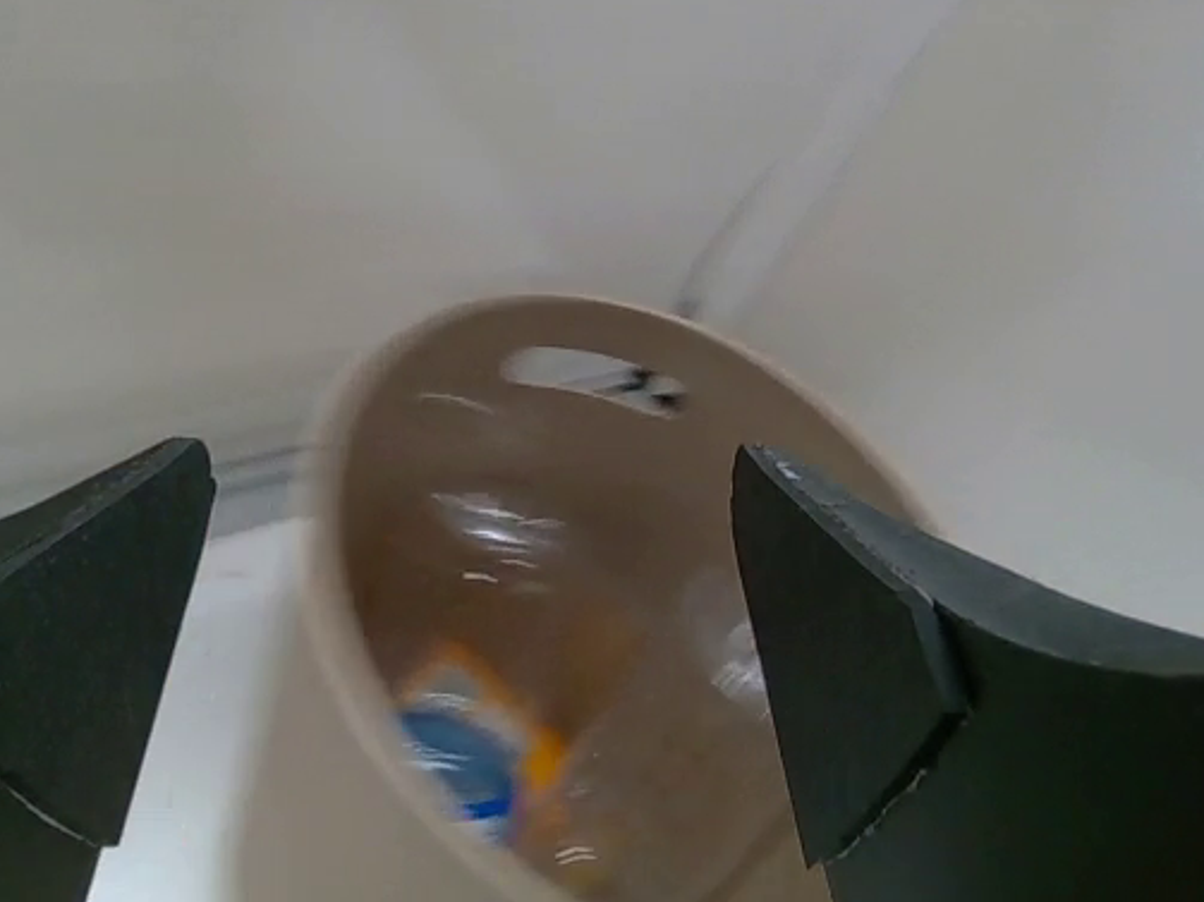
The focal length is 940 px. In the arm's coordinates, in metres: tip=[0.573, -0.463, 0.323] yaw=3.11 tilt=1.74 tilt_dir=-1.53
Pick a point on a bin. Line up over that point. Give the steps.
Bin: pixel (350, 840)
Where the gripper would land: (344, 684)
Offset right in the picture ~ 0.013 m
Offset up in the picture ~ -0.018 m
Picture right, in the arm's axes = (cos(yaw), sin(yaw)) = (cos(3.11), sin(3.11)) = (-1.000, 0.032)
Picture up, in the arm's axes = (-sin(yaw), cos(yaw)) = (-0.032, -1.000)
Move = offset right * picture right + offset up * picture up = 0.013 * (-1.000, 0.032) + (-0.018) * (-0.032, -1.000) = (-0.012, 0.018) m
Target = tip + move = (0.573, -0.463) + (-0.012, 0.018) = (0.561, -0.445) m
Length of the move = sqrt((-0.012)**2 + 0.018**2) = 0.022 m
Already lined up (within 0.02 m)? 0.022 >= 0.02, so no
